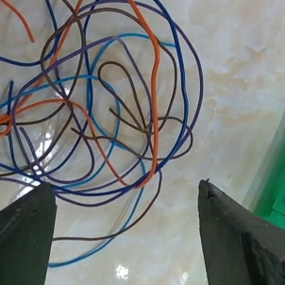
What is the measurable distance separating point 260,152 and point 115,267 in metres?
0.179

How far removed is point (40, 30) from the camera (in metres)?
0.211

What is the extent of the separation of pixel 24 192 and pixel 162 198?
0.118 meters

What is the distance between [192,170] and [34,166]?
0.140 m

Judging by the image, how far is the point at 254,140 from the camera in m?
0.355

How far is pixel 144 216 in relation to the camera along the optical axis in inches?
11.73

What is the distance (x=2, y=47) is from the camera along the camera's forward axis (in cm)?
20.1

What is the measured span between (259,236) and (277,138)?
0.305 m

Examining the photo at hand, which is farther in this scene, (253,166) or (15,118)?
(253,166)

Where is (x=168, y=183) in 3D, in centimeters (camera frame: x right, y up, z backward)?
(2.1, -3.4, -30.5)

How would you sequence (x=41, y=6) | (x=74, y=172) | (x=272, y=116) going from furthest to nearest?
(x=272, y=116) > (x=74, y=172) > (x=41, y=6)

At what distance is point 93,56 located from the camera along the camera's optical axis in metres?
0.235

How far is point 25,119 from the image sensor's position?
8.63 inches

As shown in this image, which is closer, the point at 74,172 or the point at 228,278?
the point at 228,278

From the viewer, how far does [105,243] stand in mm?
282

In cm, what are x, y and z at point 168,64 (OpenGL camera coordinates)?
(1.9, 5.7, -27.2)

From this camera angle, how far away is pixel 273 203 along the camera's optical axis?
1.194 feet
